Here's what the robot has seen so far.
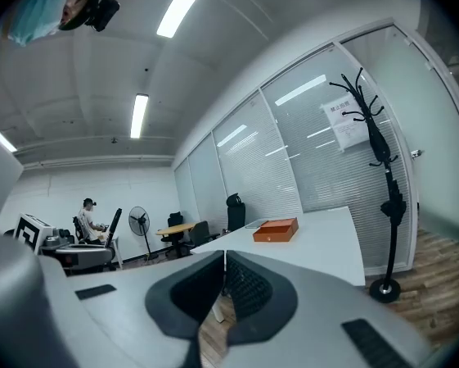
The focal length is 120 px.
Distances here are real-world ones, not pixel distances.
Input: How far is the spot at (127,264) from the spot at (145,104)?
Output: 3.61 metres
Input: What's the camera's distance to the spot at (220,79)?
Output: 1.95 metres
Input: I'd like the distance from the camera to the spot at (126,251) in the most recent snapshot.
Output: 2.42 metres
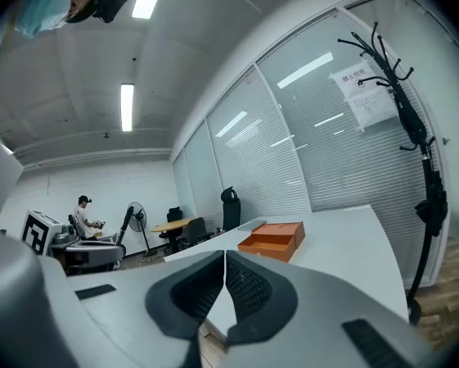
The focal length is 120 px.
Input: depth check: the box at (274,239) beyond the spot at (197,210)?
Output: nope
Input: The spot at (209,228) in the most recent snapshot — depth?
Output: 2.26 metres
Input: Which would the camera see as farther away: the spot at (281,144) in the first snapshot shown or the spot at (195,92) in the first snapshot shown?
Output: the spot at (195,92) in the first snapshot shown
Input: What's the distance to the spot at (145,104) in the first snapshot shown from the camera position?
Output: 1.61 metres
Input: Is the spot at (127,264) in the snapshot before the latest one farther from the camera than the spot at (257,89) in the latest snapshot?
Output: yep
